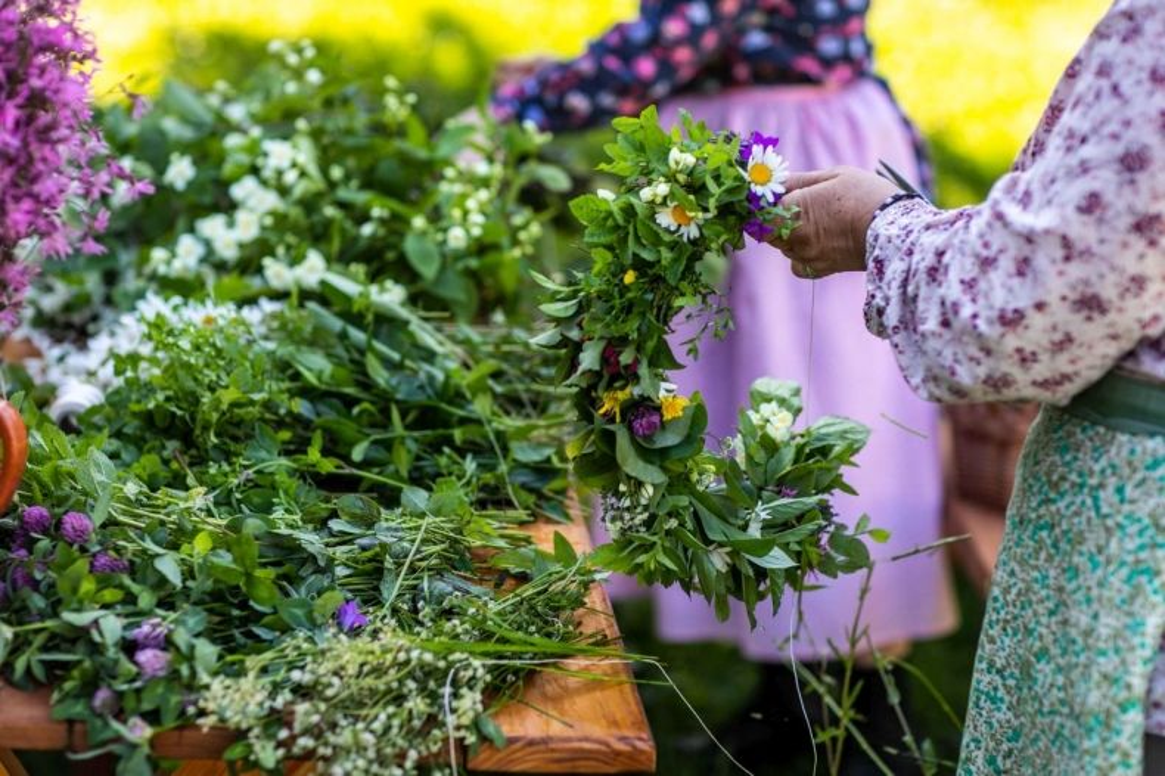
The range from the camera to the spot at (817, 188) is 4.9 feet.
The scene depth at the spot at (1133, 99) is 4.3 feet.
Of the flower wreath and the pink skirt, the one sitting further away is the pink skirt.
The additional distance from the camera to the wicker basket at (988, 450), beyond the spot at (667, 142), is 4.2 feet.
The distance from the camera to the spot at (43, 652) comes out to 4.5 feet.
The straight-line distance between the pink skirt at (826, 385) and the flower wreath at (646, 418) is 2.7 feet.
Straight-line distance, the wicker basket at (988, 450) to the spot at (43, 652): 5.4 feet.
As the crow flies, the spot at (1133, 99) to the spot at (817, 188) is 0.8 feet.
